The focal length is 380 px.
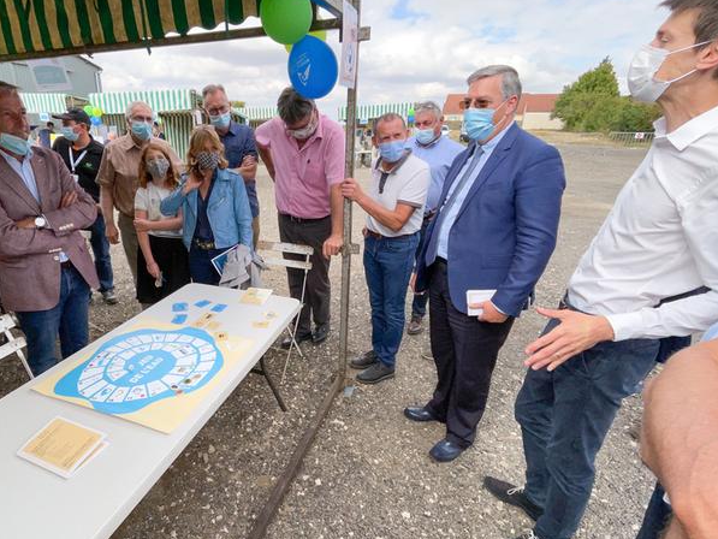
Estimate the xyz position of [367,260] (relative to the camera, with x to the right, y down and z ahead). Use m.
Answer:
(0.06, -0.07, 3.03)

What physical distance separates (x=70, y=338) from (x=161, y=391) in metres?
1.53

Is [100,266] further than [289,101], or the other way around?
[100,266]

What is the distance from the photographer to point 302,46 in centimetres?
234

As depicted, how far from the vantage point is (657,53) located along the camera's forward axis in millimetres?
1312

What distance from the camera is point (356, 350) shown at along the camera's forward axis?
11.9 ft

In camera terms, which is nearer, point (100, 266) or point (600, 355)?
point (600, 355)

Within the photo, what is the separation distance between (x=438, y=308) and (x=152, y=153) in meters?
2.54

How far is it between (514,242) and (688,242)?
2.43 feet

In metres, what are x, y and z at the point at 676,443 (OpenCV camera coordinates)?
(0.51, 0.28, 0.64)

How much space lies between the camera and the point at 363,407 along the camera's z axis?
2.92 m

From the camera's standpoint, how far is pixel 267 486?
2.21 metres

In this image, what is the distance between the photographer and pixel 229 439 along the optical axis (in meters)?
2.52

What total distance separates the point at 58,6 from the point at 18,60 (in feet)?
2.96

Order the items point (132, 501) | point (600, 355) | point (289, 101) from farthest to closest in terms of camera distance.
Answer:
point (289, 101), point (600, 355), point (132, 501)

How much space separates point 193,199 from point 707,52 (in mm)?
2835

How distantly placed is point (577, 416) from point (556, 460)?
0.78 ft

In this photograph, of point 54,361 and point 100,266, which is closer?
point 54,361

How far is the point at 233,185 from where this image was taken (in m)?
2.81

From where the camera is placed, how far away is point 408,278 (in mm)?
2941

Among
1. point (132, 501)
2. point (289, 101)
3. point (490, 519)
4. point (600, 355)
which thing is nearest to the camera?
point (132, 501)

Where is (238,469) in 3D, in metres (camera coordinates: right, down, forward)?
(-0.77, 1.27, 2.31)

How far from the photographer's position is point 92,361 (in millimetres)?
1719
